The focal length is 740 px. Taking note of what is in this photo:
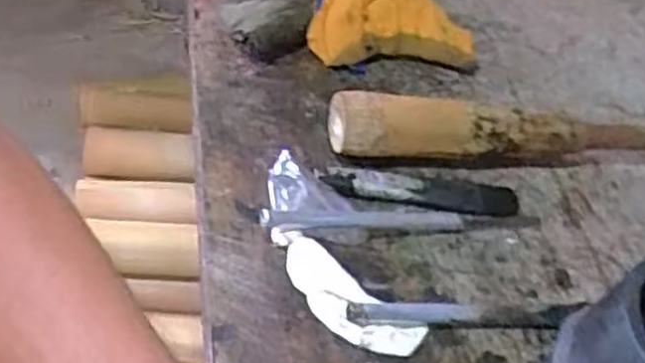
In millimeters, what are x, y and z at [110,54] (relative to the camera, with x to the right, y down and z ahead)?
(-413, -247, 1399)

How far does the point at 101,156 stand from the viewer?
1.091m

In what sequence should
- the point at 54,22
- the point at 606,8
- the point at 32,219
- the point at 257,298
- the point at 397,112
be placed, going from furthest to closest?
the point at 54,22, the point at 606,8, the point at 397,112, the point at 257,298, the point at 32,219

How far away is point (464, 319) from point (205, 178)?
206 mm

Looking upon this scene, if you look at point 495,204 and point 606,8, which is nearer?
point 495,204

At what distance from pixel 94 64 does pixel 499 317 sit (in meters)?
1.074

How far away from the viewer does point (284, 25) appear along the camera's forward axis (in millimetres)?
639

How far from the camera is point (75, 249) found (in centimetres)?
28.1

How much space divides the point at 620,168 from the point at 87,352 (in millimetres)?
523

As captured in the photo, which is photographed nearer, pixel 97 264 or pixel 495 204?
pixel 97 264

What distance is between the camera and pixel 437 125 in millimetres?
588

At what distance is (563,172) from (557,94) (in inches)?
3.90

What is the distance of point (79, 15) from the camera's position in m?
1.428

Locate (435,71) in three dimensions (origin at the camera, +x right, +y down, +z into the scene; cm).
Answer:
(10.0, -10.0, 68.7)

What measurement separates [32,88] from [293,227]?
82.6 cm

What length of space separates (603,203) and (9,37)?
1177mm

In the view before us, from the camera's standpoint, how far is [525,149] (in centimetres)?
61.4

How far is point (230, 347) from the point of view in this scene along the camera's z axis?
1.596 ft

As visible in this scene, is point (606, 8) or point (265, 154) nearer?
point (265, 154)

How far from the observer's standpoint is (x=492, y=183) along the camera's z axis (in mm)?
611

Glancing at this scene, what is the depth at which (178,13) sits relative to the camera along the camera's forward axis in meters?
1.427

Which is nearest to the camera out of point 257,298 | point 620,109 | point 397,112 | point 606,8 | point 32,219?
point 32,219

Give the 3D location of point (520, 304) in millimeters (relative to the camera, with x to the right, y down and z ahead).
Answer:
(132, 82, 548)
